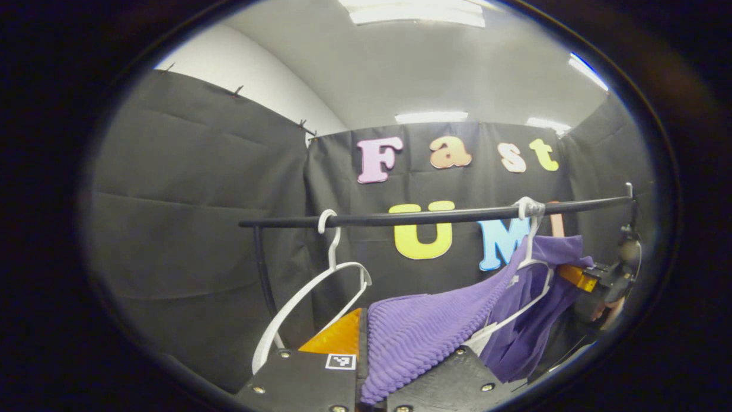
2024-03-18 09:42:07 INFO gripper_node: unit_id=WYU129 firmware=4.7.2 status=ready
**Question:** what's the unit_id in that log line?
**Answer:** WYU129

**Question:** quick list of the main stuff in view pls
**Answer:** Clothes rail, white hangers, purple garment, colored letters, black curtains, gripper parts, ceiling lights

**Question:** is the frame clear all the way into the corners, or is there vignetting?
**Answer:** Heavy vignetting, corners are black

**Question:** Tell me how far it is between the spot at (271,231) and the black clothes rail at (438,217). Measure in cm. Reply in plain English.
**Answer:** ~84.6 cm

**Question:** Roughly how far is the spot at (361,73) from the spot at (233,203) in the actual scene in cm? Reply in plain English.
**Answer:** 191.3 cm or so.

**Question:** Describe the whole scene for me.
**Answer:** A fisheye view shows a black rail with white hangers and a ribbed purple garment, with black and orange gripper parts in the foreground. Behind it, black curtains carry colorful letters, including the word "Fast". Ceiling lights are on above.

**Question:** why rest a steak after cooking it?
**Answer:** So it holds its juices better when cut

